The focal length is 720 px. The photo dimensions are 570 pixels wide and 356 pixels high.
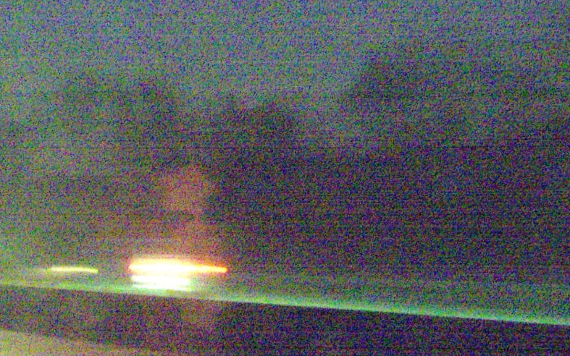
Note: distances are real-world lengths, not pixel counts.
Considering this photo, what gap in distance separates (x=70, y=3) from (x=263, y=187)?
45.7m

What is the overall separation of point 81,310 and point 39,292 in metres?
0.84

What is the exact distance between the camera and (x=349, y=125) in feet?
148

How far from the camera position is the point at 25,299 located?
7.75 meters

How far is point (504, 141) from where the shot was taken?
39.8 m

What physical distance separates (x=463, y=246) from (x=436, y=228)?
61.5 inches

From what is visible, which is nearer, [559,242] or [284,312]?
[284,312]

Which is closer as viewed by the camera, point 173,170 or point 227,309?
point 227,309

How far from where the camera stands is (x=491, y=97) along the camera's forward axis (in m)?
39.2

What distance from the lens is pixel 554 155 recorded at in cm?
3523

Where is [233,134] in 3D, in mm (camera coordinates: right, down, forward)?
(-3779, -2996, 52652)

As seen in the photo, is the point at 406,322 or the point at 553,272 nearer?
the point at 406,322

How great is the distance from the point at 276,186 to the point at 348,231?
848cm

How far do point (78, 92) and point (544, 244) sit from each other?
137 feet

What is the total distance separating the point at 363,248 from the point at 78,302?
1250 inches

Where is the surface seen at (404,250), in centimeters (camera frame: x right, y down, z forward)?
(574, 345, 3518)

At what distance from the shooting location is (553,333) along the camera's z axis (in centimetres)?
437

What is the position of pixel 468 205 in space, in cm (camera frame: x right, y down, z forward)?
(885, 134, 3585)

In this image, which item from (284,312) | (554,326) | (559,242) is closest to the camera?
(554,326)

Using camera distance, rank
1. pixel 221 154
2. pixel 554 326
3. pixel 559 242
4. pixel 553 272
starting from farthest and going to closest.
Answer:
pixel 221 154 → pixel 559 242 → pixel 553 272 → pixel 554 326

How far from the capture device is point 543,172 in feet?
116

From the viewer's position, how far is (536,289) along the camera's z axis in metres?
24.9

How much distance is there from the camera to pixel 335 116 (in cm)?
4498
